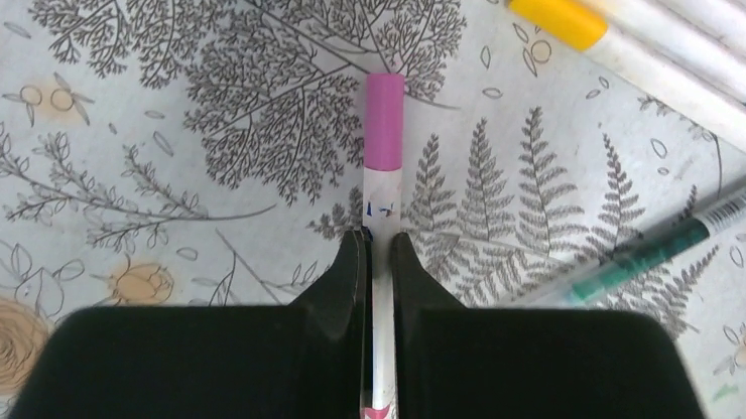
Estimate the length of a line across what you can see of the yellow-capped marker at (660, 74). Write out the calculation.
True size: about 1.2 cm
Edge pixels: (649, 93), (669, 61)
Size in the image = sqrt((669 - 649)^2 + (93 - 61)^2) = 38 px
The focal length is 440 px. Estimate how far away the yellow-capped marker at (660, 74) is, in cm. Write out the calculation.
Depth = focal length * true size / size in the image = 440 * 1.2 / 38 = 13.9 cm
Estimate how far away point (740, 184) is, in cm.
16.4
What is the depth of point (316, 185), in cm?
15.0
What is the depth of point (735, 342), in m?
0.18
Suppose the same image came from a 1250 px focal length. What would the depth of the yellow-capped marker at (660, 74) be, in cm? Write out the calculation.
Depth = focal length * true size / size in the image = 1250 * 1.2 / 38 = 39.5 cm
